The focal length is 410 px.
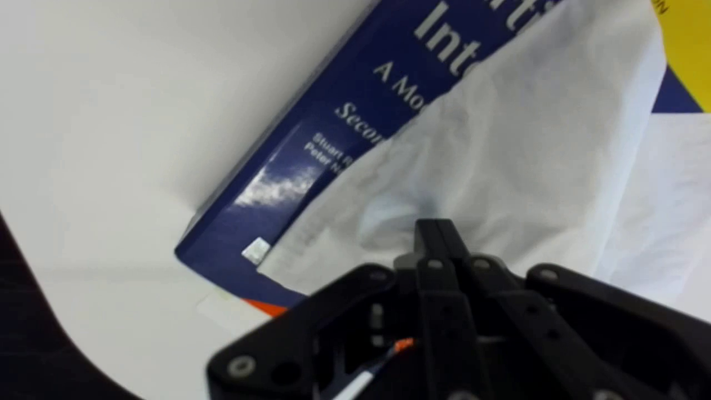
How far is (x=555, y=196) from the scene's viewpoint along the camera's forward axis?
182 millimetres

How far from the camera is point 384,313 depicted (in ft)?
0.40

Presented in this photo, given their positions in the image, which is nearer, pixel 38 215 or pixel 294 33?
pixel 294 33

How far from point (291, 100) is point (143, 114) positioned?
0.07m

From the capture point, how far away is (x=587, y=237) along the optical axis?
0.19m

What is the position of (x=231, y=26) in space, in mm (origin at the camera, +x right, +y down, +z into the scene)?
(-59, -81, 188)

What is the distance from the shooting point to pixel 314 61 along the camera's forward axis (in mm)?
197

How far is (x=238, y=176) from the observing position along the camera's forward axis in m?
0.19

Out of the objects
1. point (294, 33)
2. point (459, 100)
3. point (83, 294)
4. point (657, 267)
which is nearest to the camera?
point (459, 100)

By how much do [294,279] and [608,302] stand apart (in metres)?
0.14

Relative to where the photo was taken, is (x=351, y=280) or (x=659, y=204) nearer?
(x=351, y=280)

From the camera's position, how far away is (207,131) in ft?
0.69

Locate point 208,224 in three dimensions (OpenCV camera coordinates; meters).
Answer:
(-0.072, 0.011, 0.195)

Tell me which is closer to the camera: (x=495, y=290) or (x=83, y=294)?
(x=495, y=290)

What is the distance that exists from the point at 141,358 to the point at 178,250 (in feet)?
0.43

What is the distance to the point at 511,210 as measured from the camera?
184mm

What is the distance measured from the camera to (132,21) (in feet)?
0.61

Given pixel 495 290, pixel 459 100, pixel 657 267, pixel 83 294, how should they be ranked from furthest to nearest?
pixel 83 294 > pixel 657 267 > pixel 459 100 > pixel 495 290

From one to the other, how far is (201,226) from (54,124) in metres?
0.09

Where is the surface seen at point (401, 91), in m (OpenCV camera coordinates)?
(0.017, -0.045, 0.168)

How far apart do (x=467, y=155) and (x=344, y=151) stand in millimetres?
54

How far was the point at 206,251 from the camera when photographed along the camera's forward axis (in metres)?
0.20

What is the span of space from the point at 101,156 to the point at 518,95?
0.684 ft
